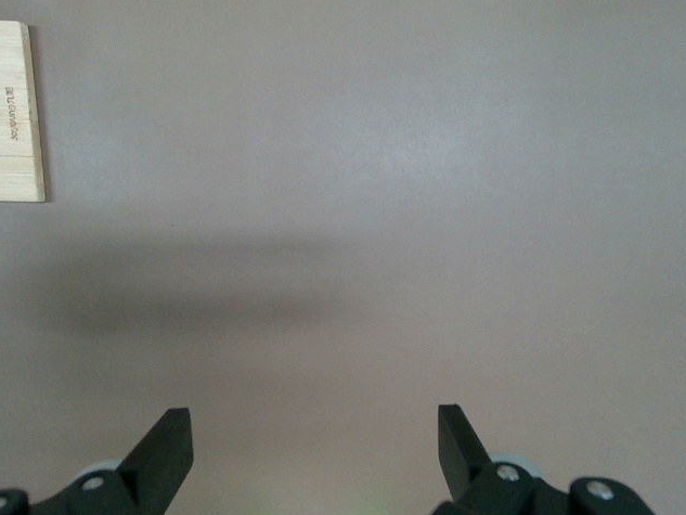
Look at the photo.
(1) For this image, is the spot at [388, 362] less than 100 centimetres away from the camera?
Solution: yep
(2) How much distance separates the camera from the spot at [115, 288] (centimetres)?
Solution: 63.4 centimetres
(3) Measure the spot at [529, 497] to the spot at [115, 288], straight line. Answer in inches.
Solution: 26.1 inches
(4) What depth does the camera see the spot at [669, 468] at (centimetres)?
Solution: 66.7 centimetres
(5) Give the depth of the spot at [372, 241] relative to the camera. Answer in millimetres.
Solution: 616 millimetres
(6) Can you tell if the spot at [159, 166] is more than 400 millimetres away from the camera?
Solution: yep
